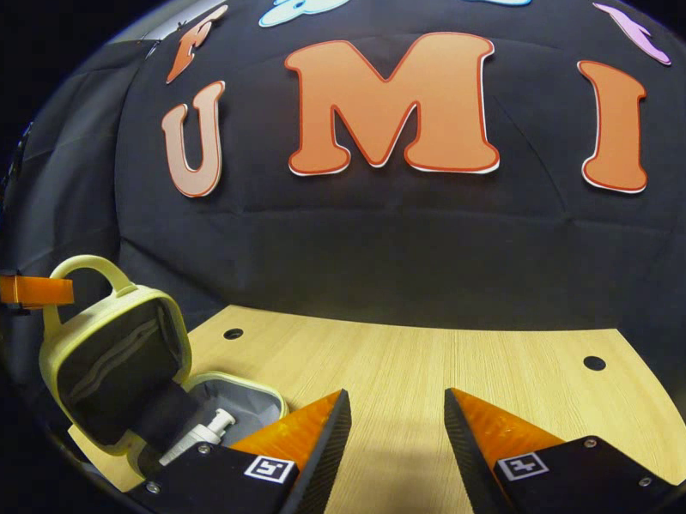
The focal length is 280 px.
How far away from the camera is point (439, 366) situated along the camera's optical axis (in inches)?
18.41

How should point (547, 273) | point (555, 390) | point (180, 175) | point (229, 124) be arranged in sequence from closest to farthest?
point (555, 390) < point (547, 273) < point (229, 124) < point (180, 175)

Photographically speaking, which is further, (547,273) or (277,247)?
(277,247)

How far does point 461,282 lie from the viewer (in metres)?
0.50

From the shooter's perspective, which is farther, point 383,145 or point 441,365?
point 441,365

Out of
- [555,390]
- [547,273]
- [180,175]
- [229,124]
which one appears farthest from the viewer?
[180,175]

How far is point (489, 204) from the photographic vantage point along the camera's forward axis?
406 mm

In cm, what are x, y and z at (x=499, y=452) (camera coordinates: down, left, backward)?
(8.3, -5.4, -6.4)

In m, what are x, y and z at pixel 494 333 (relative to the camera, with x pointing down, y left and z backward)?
(0.195, -0.338, -0.529)

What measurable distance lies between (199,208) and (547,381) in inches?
35.30

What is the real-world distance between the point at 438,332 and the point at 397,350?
0.371 feet

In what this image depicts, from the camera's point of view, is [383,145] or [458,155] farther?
[383,145]

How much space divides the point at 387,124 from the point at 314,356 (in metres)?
0.53

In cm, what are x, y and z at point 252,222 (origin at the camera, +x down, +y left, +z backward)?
(-9.0, 20.9, -60.6)

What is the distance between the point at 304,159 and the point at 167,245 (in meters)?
0.60

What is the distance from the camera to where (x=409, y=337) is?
0.58m

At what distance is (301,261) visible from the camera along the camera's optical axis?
2.008 feet

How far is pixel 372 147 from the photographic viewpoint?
1.421 ft

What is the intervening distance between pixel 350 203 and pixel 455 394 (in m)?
0.43

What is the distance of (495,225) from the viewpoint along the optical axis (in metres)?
0.42

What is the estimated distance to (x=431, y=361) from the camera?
1.596 feet

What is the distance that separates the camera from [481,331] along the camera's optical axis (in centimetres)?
54.7

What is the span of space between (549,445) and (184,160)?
2.734 ft
